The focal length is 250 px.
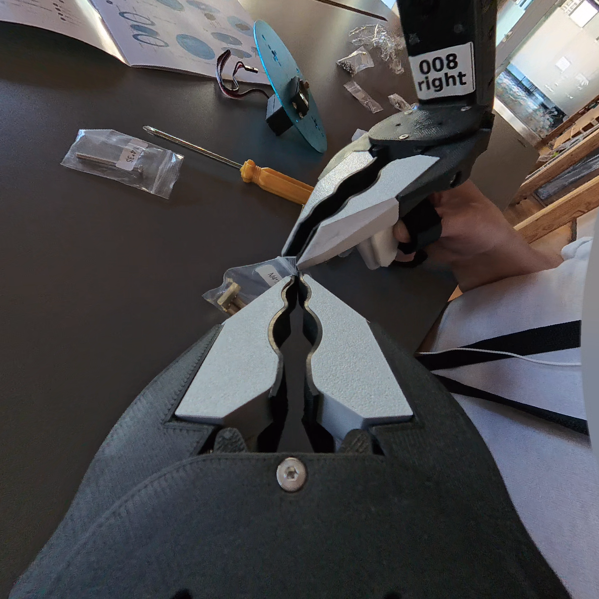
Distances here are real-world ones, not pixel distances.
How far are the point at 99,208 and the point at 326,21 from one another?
0.625 metres

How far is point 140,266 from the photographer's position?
0.493 ft

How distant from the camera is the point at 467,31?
5.41 inches

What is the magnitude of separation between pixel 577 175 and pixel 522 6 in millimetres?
3190

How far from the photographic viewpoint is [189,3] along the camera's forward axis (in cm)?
30.9

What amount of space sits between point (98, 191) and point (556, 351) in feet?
0.975

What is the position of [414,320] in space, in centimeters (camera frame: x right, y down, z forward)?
(10.4, 1.9, 22.7)

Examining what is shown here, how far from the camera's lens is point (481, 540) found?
42 millimetres

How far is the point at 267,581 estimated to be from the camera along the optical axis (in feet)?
0.125

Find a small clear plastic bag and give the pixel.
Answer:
(257, 282)

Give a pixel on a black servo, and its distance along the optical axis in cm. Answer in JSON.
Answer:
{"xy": [293, 98], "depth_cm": 23.3}

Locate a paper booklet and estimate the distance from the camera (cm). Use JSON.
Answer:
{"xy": [129, 31], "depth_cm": 23.7}

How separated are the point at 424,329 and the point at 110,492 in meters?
0.232

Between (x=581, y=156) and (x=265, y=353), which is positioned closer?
(x=265, y=353)

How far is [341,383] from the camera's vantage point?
0.073 meters

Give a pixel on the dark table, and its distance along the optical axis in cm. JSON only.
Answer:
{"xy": [98, 259], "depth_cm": 14.3}

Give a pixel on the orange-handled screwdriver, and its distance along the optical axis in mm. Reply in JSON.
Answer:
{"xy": [277, 185], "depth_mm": 214}

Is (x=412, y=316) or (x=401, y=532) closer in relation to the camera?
(x=401, y=532)

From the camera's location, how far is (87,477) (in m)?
0.054

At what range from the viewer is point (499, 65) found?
457.8 cm

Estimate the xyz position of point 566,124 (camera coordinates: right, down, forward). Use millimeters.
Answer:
(4747, -3110, 4470)

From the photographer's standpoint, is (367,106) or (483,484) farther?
(367,106)
